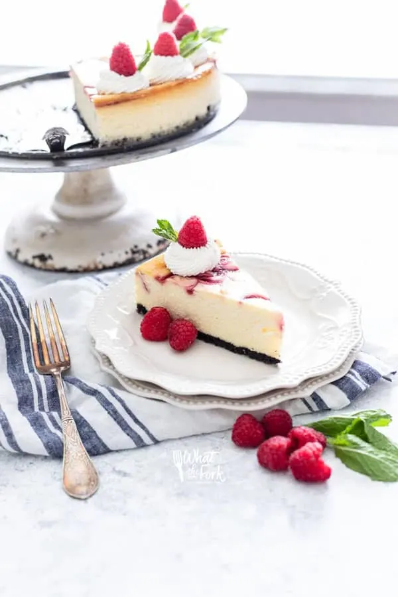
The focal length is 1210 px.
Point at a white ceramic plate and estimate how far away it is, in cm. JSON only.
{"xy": [225, 369], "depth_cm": 94.0}
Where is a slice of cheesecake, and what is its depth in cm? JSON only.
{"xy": [216, 306], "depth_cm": 96.0}
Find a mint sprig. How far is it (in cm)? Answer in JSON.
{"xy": [348, 419], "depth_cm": 88.3}
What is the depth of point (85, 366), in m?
0.96
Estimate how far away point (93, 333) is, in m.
0.96
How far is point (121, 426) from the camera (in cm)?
89.4
